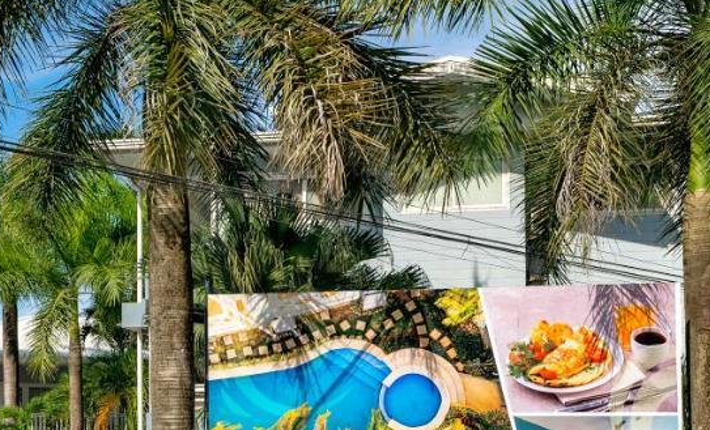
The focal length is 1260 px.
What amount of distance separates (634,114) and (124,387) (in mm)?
19345

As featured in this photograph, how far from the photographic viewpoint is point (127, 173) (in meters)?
13.8

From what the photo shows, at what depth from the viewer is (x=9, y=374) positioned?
35634mm

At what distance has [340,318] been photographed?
15.2 meters

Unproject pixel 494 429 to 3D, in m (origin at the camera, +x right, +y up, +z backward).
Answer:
(1.60, -2.46, -14.51)

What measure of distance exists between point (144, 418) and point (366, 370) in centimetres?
1021

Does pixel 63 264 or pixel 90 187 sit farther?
pixel 63 264

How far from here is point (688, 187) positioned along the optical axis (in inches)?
594

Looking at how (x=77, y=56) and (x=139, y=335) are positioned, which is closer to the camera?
(x=77, y=56)

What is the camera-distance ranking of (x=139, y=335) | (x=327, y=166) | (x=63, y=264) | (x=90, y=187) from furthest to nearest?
(x=63, y=264)
(x=139, y=335)
(x=90, y=187)
(x=327, y=166)

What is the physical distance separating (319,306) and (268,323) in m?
0.65

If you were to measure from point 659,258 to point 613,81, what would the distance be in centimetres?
1652

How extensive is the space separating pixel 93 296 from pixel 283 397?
1703 cm

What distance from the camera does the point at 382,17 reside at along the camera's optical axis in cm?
1474

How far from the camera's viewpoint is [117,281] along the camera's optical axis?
2847cm

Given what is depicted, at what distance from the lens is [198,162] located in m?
15.1

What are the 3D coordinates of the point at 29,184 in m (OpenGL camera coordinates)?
(-4.14, 0.39, -15.82)

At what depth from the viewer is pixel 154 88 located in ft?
45.5

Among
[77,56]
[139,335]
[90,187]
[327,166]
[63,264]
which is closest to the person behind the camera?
[327,166]

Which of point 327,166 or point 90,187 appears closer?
point 327,166

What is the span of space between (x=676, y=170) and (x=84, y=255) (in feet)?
55.3

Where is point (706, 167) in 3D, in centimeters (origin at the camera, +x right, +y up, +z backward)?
(395, 51, -1479)

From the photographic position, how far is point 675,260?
30.4m
